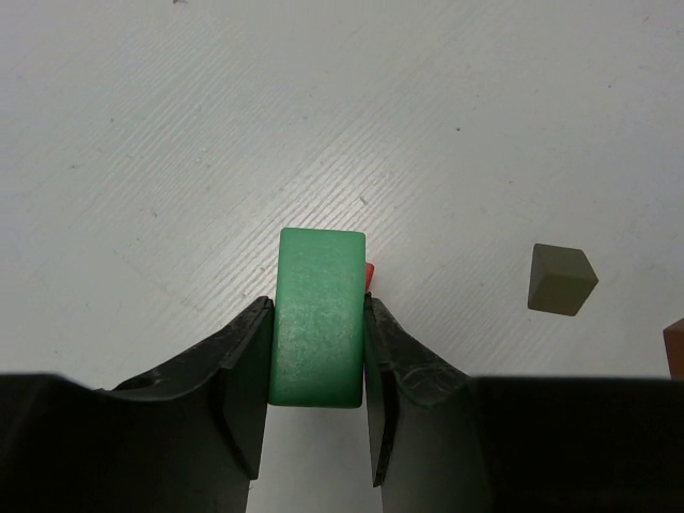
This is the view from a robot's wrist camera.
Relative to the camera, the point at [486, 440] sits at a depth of 1.5 inches.
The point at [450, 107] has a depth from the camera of 10.2 inches.
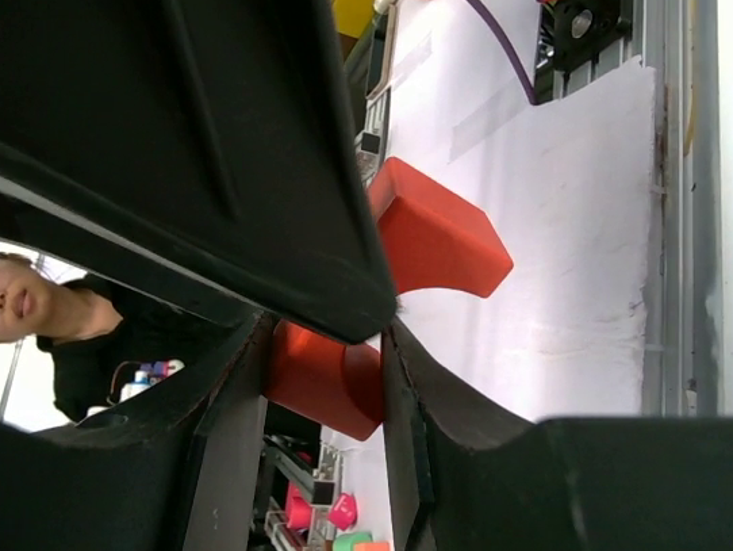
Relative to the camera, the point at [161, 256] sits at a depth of 3.0 inches.
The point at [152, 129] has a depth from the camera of 2.9 inches.
